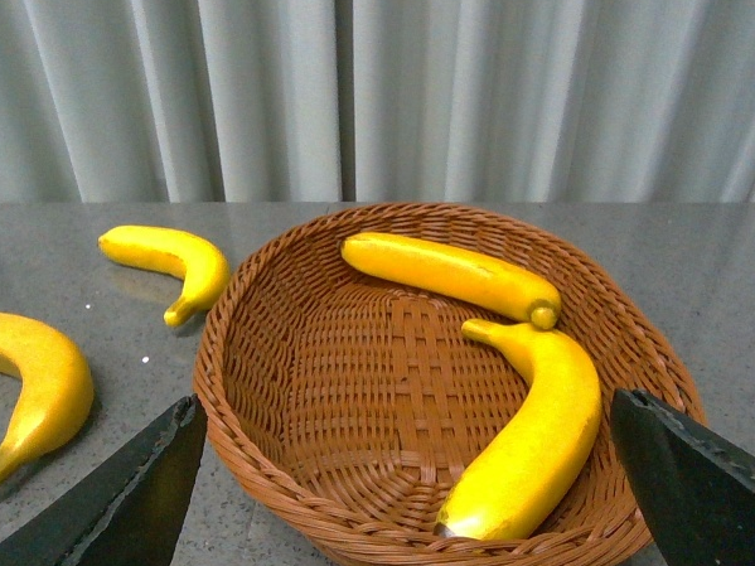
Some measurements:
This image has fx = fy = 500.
Operator: If the arm jogs its gripper a bit to the right in the camera image, does that move it away from or toward the curved banana at (535, 431)? Answer in JSON.
Robot: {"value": "toward"}
Operator: If the camera's view of one object were obstructed by the other after lining them up, which would be getting obstructed, the straighter banana at (453, 271) or the curved banana at (535, 431)? Answer in JSON.
Robot: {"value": "the straighter banana"}
Operator: If the items were listed from top to bottom as they appear in the image, would the straighter banana at (453, 271) come before the curved banana at (535, 431)? Answer in JSON.
Robot: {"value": "yes"}
Operator: If a scanner read this picture from top to bottom, which of the straighter banana at (453, 271) or the curved banana at (535, 431) would get scanned last? Answer in JSON.
Robot: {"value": "the curved banana"}
